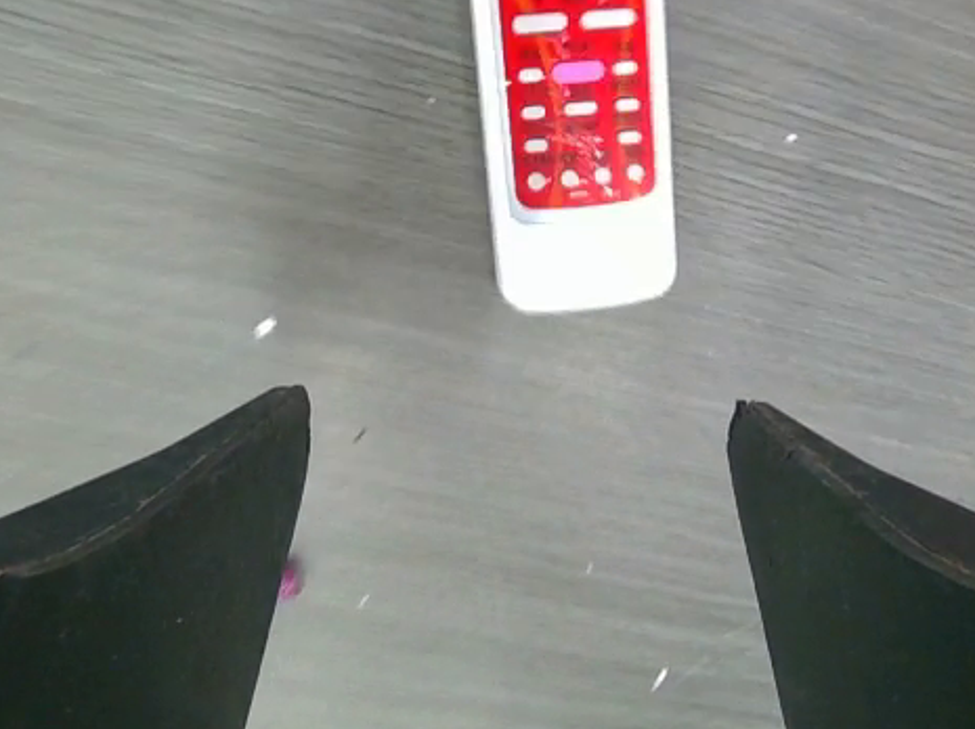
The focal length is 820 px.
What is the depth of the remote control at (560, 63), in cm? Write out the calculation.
Real size ≈ 5.4 cm
Edges: (477, 68), (665, 58)
Size in the image = sqrt((665 - 477)^2 + (68 - 58)^2) = 188 px
Depth = focal length * real size / size in the image = 820 * 5.4 / 188 = 23.6 cm
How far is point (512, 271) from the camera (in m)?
0.24
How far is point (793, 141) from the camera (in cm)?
25.8
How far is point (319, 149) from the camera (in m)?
0.24
